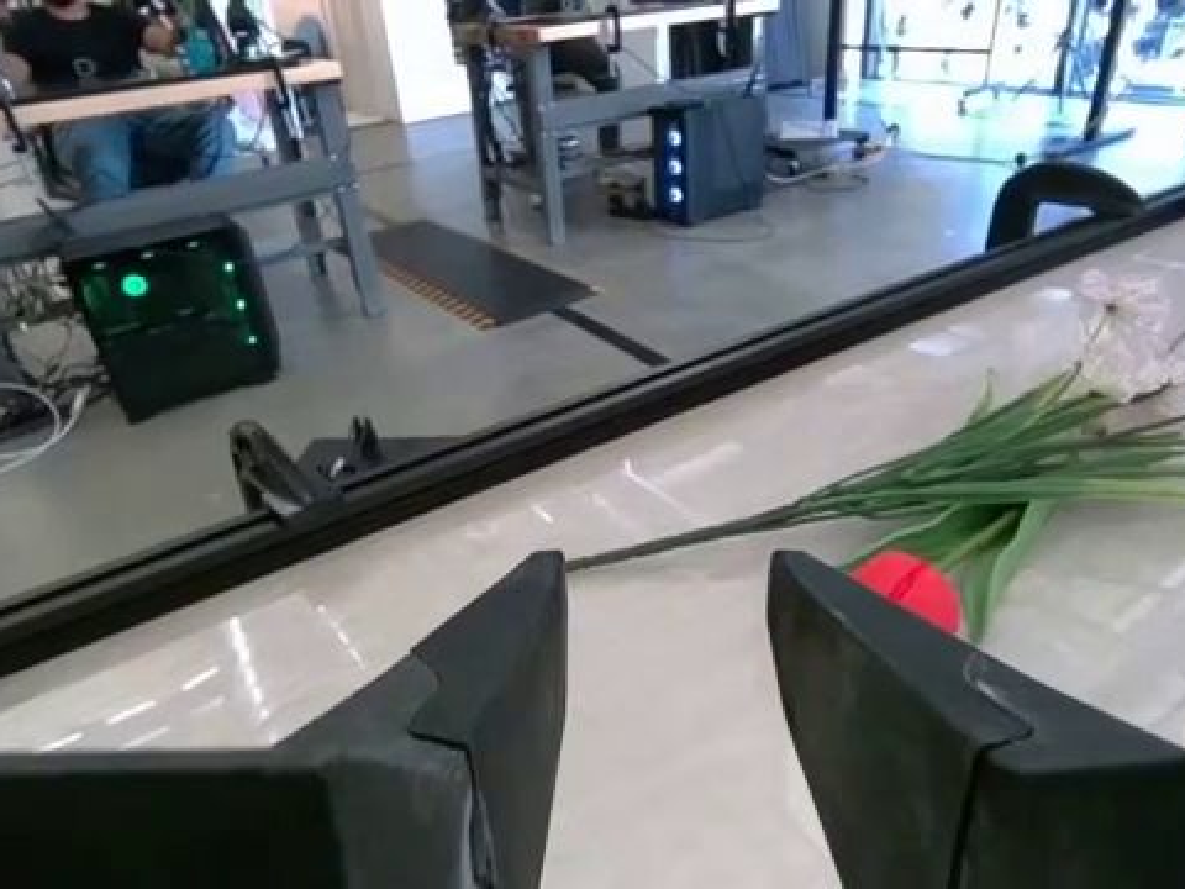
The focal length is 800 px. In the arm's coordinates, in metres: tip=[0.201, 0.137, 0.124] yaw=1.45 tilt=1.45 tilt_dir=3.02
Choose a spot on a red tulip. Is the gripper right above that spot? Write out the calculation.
Red tulip: at (919, 588)
Spot straight below the gripper: below the image
Error right in the image ≈ 0.086 m
Error up in the image ≈ 0.111 m
Image right, in the arm's axes = (cos(yaw), sin(yaw)) = (cos(1.45), sin(1.45)) = (0.121, 0.993)
Image up, in the arm's axes = (-sin(yaw), cos(yaw)) = (-0.993, 0.121)
Move = error right · image right + error up · image up = 0.086 · (0.121, 0.993) + 0.111 · (-0.993, 0.121) = (-0.100, 0.099) m
Goal = tip + move = (0.201, 0.137) + (-0.100, 0.099) = (0.101, 0.236) m
Length of the move = √((-0.100)² + 0.099²) = 0.141 m
Lined up (within 0.02 m)? 0.141 ≥ 0.02, so no
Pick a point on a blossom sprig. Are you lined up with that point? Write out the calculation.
Blossom sprig: at (1178, 406)
Spot straight below the gripper: below the image
Error right in the image ≈ 0.208 m
Error up in the image ≈ 0.185 m
Image right, in the arm's axes = (cos(yaw), sin(yaw)) = (cos(1.45), sin(1.45)) = (0.121, 0.993)
Image up, in the arm's axes = (-sin(yaw), cos(yaw)) = (-0.993, 0.121)
Move = error right · image right + error up · image up = 0.208 · (0.121, 0.993) + 0.185 · (-0.993, 0.121) = (-0.159, 0.229) m
Goal = tip + move = (0.201, 0.137) + (-0.159, 0.229) = (0.042, 0.366) m
Length of the move = √((-0.159)² + 0.229²) = 0.279 m
Lined up (within 0.02 m)? 0.279 ≥ 0.02, so no
